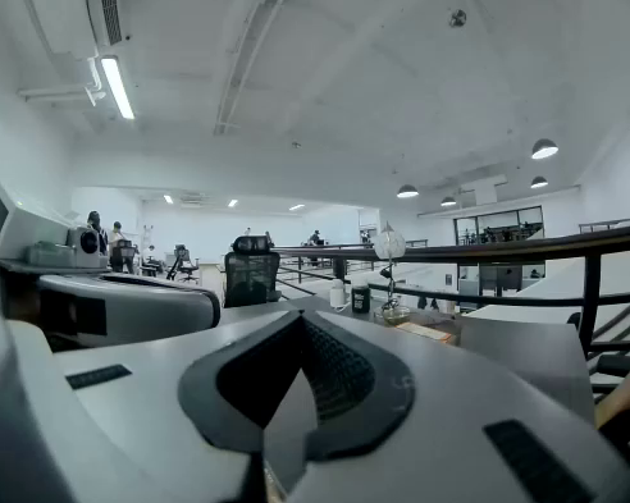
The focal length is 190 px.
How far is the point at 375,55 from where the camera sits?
176.8 cm

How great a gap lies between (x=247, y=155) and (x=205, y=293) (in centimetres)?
407.7

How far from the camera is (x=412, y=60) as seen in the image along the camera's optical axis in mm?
1783

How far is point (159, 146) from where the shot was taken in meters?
2.746

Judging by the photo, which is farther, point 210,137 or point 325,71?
point 210,137

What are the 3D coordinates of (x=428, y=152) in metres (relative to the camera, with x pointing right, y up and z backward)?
(2.922, 2.399, -4.146)

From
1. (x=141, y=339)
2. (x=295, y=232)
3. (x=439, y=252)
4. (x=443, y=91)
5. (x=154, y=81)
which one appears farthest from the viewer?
(x=295, y=232)

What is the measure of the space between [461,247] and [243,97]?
11.196 feet

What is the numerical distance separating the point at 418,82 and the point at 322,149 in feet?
7.802

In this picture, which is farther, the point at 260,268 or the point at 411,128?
the point at 411,128

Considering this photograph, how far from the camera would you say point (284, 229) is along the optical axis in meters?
5.031

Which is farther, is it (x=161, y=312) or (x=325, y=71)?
(x=325, y=71)

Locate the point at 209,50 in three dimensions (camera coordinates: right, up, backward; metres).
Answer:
(-1.263, 2.369, -1.379)

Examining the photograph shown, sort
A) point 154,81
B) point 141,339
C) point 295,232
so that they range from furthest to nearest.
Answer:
point 295,232 > point 154,81 > point 141,339

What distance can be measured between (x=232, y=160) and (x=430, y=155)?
4.839m

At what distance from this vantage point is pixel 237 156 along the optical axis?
3.385 metres

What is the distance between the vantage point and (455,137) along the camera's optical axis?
11.173ft

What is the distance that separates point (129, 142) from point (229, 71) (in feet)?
8.671

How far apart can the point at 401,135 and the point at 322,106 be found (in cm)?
192.0

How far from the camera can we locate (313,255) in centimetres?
169.8

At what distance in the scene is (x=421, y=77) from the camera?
2053 mm

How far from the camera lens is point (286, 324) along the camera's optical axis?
3.98 inches

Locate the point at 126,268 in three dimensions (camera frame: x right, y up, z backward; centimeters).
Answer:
(-393.5, -50.3, -309.1)
